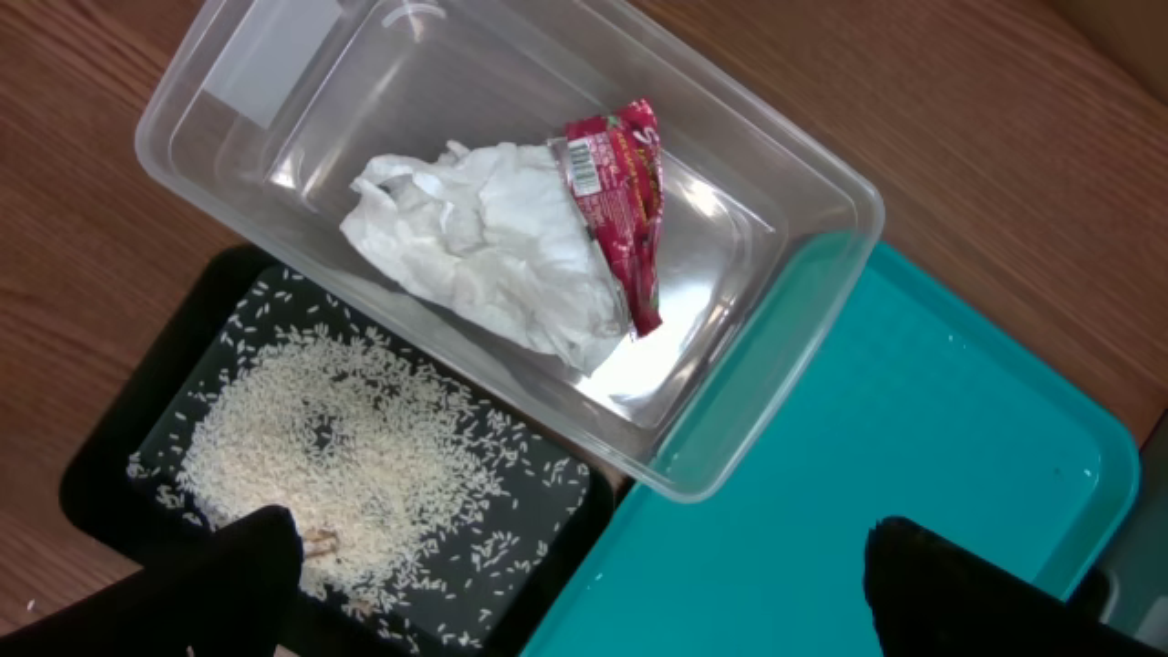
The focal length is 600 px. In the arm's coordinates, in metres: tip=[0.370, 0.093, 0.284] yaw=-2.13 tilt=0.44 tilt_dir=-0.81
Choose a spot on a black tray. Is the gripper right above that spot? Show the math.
Black tray: at (112, 511)
Where the gripper would land: (532, 367)
Gap right in the picture ≈ -0.253 m
Gap up in the picture ≈ -0.089 m
Picture right, in the arm's axes = (cos(yaw), sin(yaw)) = (cos(-2.13), sin(-2.13)) = (-0.531, -0.848)
Picture up, in the arm's axes = (-sin(yaw), cos(yaw)) = (0.848, -0.531)
Move = gap right × picture right + gap up × picture up = -0.253 × (-0.531, -0.848) + (-0.089) × (0.848, -0.531) = (0.059, 0.262) m
Goal = tip + move = (0.370, 0.093) + (0.059, 0.262) = (0.429, 0.355) m
Distance to move = √(0.059² + 0.262²) = 0.269 m
Lined up (within 0.02 m)? 0.269 ≥ 0.02, so no
